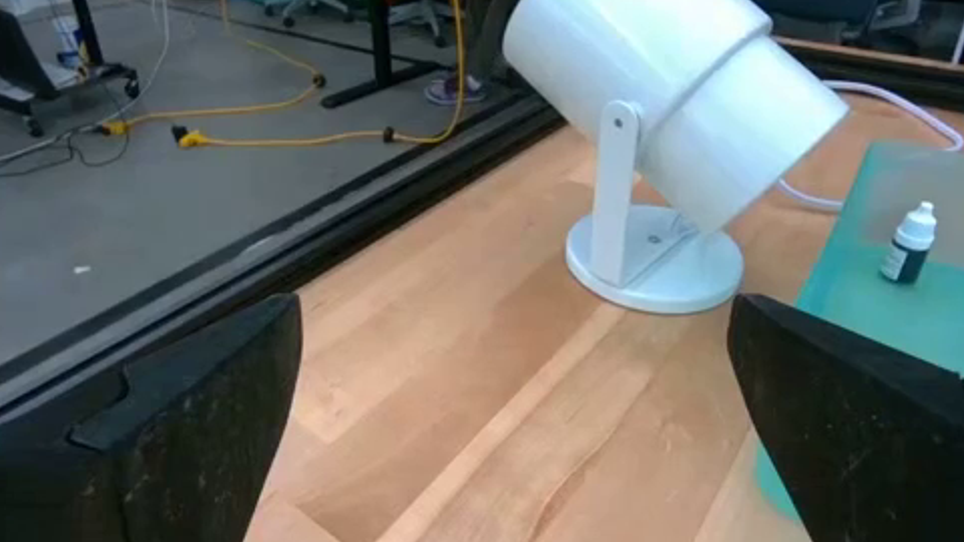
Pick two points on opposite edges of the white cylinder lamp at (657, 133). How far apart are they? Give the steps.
Real size ≈ 14.8 cm
Opposite edges: (514, 10), (744, 208)
Apparent size = √((744 - 514)² + (208 - 10)²) = 303 px
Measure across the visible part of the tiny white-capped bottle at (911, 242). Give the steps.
Real size ≈ 4.9 cm
Opposite edges: (895, 282), (927, 204)
Apparent size = √((927 - 895)² + (282 - 204)²) = 84 px
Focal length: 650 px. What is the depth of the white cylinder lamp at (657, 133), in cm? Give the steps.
Depth = focal length × real size / apparent size = 650 × 14.8 / 303 = 31.7 cm
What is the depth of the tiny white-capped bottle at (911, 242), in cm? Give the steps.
Depth = focal length × real size / apparent size = 650 × 4.9 / 84 = 37.9 cm
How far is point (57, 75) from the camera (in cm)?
235.6
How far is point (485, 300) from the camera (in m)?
0.38
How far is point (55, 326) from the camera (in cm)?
141.0
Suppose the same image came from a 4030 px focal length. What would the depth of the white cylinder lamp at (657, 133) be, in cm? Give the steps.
Depth = focal length × real size / apparent size = 4030 × 14.8 / 303 = 196.8 cm
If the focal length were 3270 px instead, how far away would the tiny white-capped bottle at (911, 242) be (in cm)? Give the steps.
Depth = focal length × real size / apparent size = 3270 × 4.9 / 84 = 190.8 cm
